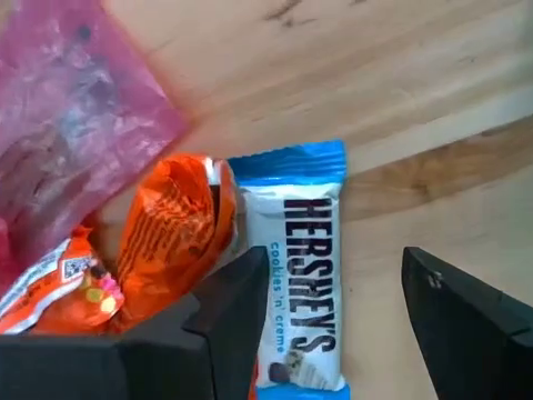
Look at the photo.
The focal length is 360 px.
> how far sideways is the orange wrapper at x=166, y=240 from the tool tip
0.050 m to the left
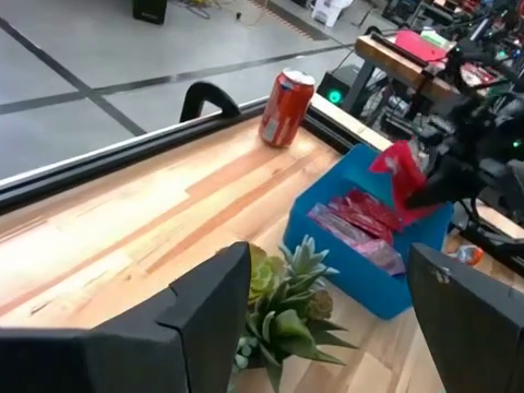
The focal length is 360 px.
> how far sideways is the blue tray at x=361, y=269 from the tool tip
0.059 m to the right
